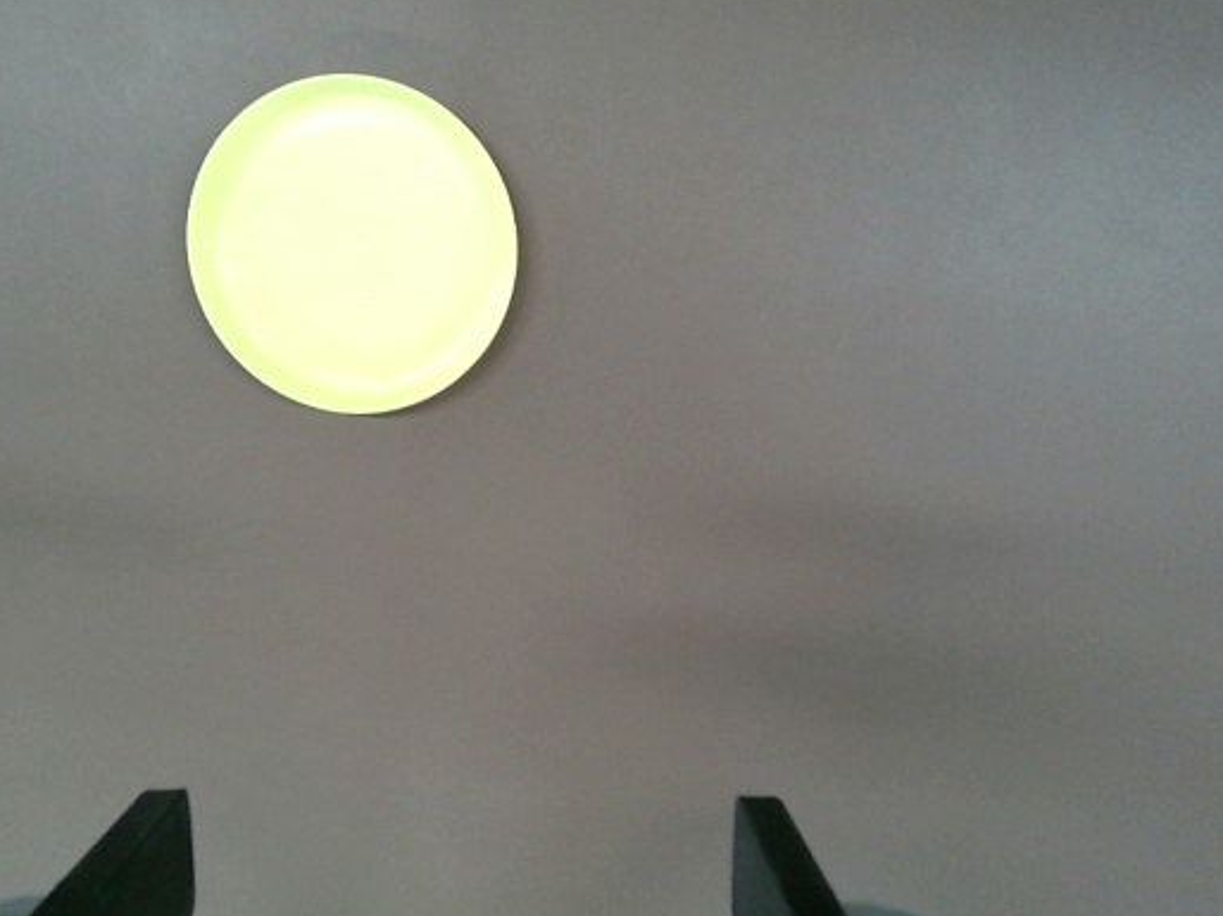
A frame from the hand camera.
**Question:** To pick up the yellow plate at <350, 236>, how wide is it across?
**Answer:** The yellow plate at <350, 236>: about 7.3 inches.

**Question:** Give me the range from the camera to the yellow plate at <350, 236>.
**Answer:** The camera is 20.7 inches from the yellow plate at <350, 236>.

